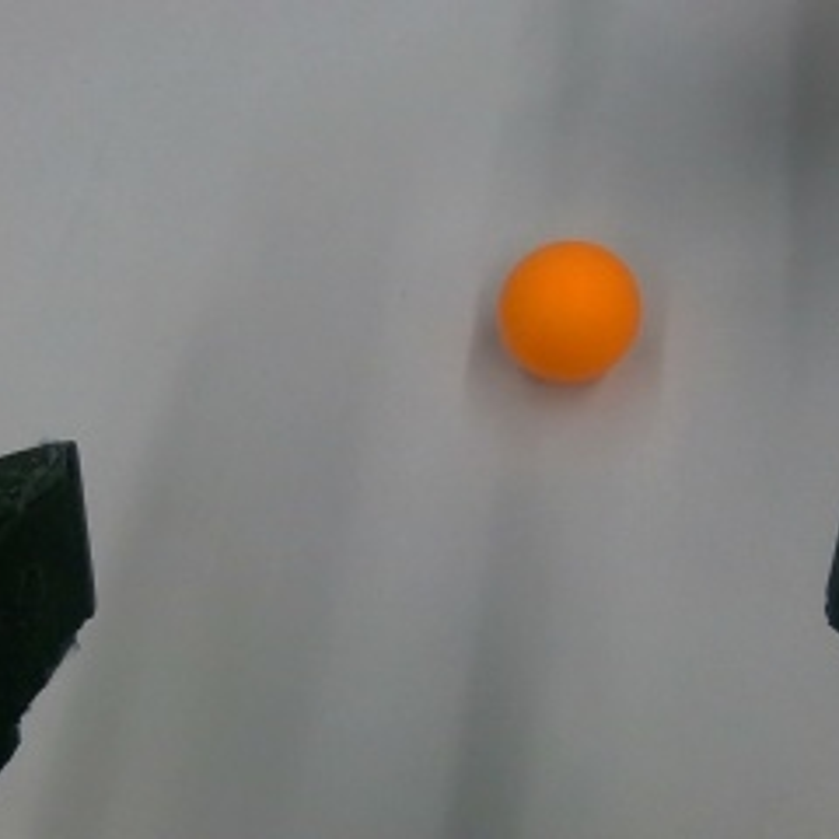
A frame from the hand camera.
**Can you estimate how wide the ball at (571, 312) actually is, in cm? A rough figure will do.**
4 centimeters

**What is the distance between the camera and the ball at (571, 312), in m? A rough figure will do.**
0.20 meters

